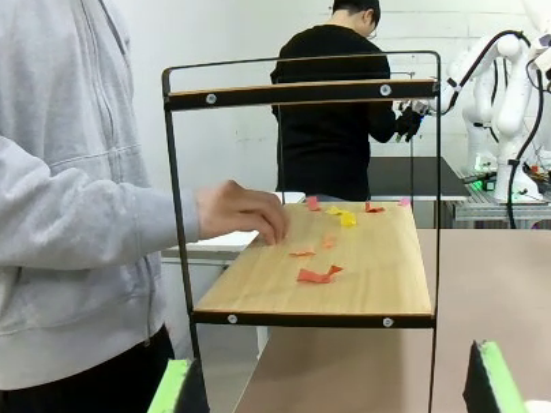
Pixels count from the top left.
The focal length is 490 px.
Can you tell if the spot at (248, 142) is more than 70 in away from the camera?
yes
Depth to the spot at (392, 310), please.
37.9 cm
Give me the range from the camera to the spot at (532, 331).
62.2 cm
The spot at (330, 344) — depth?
65.2 cm
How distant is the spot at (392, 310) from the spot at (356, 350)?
27.2 cm
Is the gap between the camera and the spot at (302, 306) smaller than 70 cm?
yes
